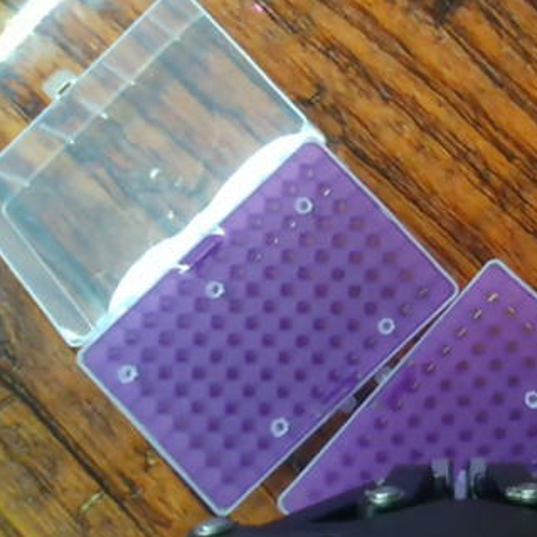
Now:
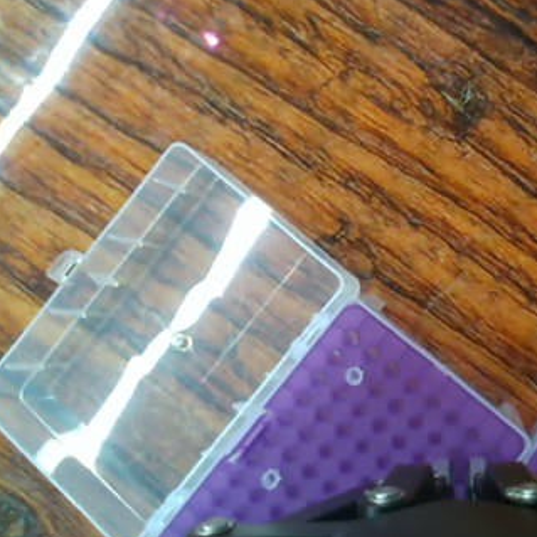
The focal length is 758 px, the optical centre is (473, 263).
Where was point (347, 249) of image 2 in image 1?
[320, 114]
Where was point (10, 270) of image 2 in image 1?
[12, 93]
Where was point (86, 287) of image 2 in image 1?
[77, 112]
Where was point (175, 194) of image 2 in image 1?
[169, 41]
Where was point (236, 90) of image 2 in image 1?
out of view
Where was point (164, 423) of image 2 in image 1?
[127, 248]
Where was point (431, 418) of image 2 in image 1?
[370, 257]
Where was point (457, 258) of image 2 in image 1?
[420, 134]
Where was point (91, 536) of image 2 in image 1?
[49, 348]
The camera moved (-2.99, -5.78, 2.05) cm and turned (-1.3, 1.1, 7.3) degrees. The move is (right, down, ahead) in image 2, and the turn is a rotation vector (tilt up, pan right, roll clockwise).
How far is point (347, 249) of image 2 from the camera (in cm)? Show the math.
In image 1: (320, 114)
Lens distortion: small
Without the rotation = (320, 114) rotated by (1.3, -1.1, -7.3) degrees = (285, 117)
Shift in y = 117 − 249 = -132 px
Pixels from centre = 117 − 263 = -146 px
Depth = (focal length × move down − pixels from centre × move ahead) / shift = (758 × (-5.78) − (-146) × 2.05) / (-132) = (-4381.24 − (-299.3)) / (-132) = -4081.94 / (-132) = 30.9 cm
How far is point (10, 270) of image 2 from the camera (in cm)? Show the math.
In image 1: (12, 93)
Lens distortion: small
Without the rotation = (12, 93) rotated by (1.3, -1.1, -7.3) degrees = (-30, 135)
Shift in y = 135 − 270 = -135 px
Pixels from centre = 135 − 263 = -128 px
Depth = (focal length × move down − pixels from centre × move ahead) / shift = (758 × (-5.78) − (-128) × 2.05) / (-135) = (-4381.24 − (-262.4)) / (-135) = -4118.84 / (-135) = 30.5 cm
